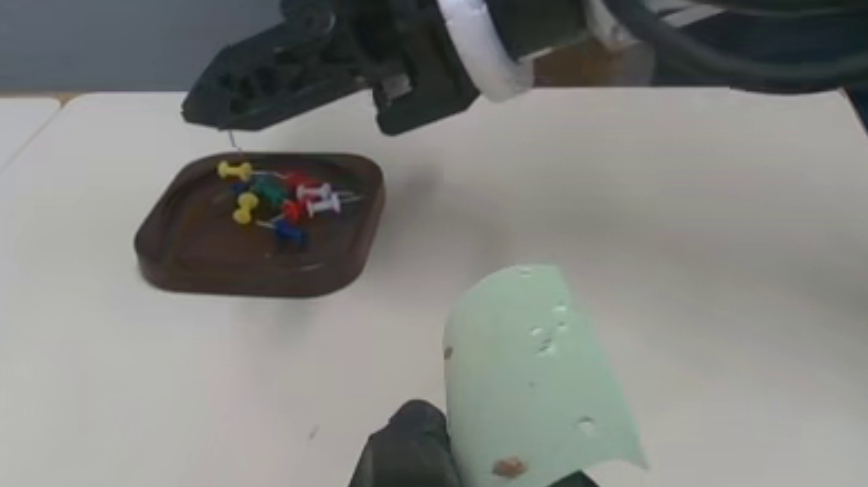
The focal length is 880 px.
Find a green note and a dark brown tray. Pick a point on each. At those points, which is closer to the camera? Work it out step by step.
Green note: pixel (538, 378), depth ≈ 8.7 cm
Dark brown tray: pixel (175, 249), depth ≈ 34.3 cm
Depths: 8.7 < 34.3
Answer: green note
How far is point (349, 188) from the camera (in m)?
0.36
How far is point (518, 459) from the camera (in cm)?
7.6
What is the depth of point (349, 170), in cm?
37.5
